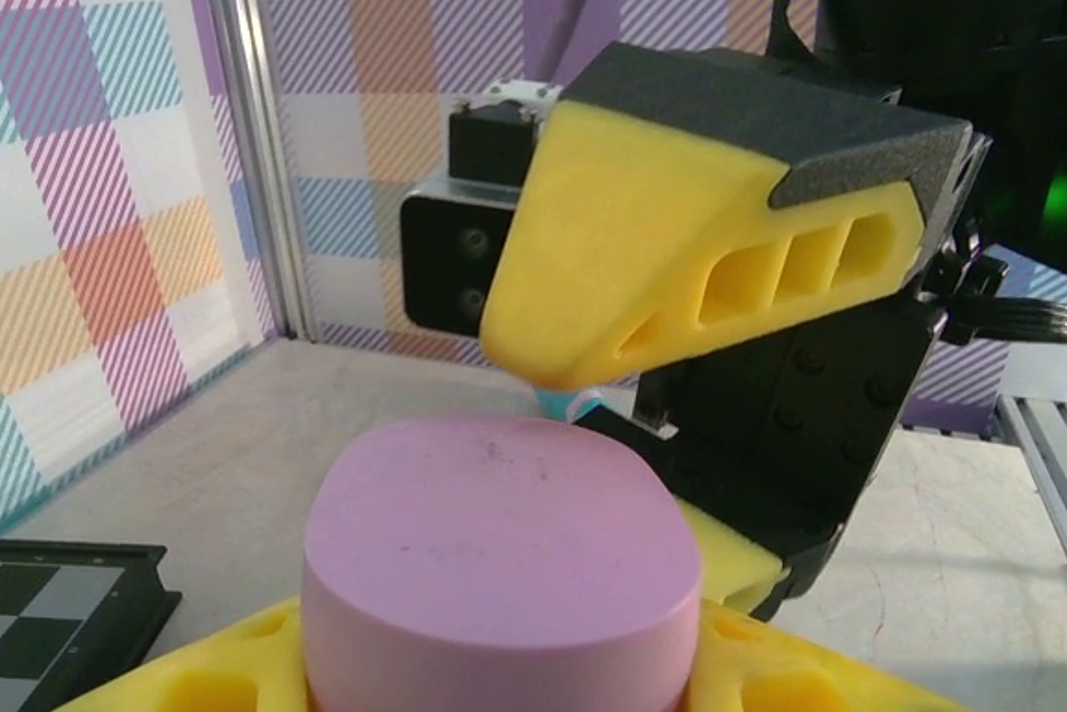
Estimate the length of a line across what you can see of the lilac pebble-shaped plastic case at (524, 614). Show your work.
Real span ≈ 3.6 cm
Edge pixels: (300, 614), (699, 614)
Span in the image = 699 - 300 = 399 px
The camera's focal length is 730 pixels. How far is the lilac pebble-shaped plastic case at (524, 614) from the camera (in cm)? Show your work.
Depth = focal length * real span / span in the image = 730 * 3.6 / 399 = 6.6 cm
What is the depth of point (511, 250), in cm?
9.8
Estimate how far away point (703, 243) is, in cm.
8.6
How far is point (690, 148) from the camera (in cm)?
8.8
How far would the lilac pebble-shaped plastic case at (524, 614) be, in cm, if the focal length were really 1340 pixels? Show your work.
Depth = focal length * real span / span in the image = 1340 * 3.6 / 399 = 12.1 cm
